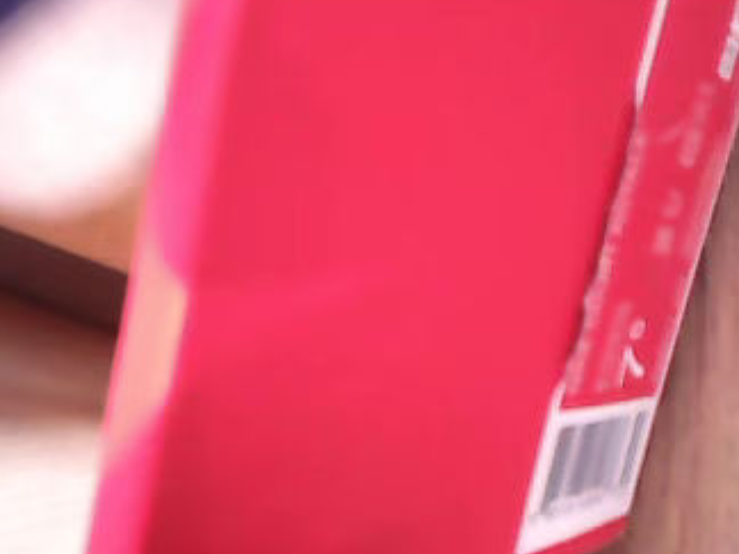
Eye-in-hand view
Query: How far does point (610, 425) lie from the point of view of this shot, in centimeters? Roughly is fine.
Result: 14 centimeters.
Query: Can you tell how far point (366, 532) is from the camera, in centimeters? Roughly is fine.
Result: 10 centimeters.
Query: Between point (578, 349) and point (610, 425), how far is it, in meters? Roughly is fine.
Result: 0.02 meters.
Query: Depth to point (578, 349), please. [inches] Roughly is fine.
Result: 5 inches.
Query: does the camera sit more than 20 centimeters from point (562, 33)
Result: Nope.
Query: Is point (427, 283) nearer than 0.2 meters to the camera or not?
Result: Yep.
